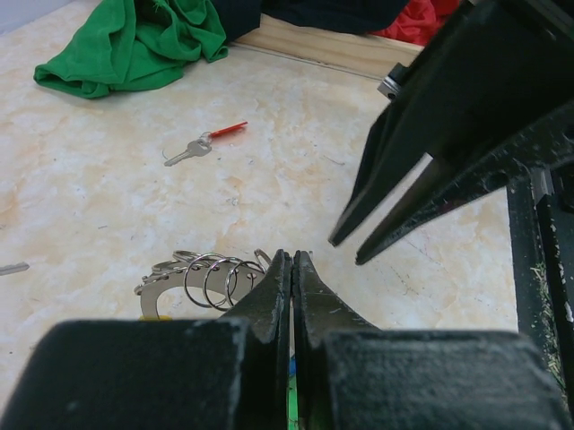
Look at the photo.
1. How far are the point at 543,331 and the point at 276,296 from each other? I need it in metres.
Roughly 0.303 m.
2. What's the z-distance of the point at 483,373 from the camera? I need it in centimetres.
Roughly 3.2 cm from the viewpoint.
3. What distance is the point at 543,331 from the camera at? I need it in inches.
Somewhere near 11.6 in.
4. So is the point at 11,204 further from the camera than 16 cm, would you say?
Yes.
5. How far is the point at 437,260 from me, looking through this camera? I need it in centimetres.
Looks like 31.4 cm.
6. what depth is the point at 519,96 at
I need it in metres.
Depth: 0.122 m.
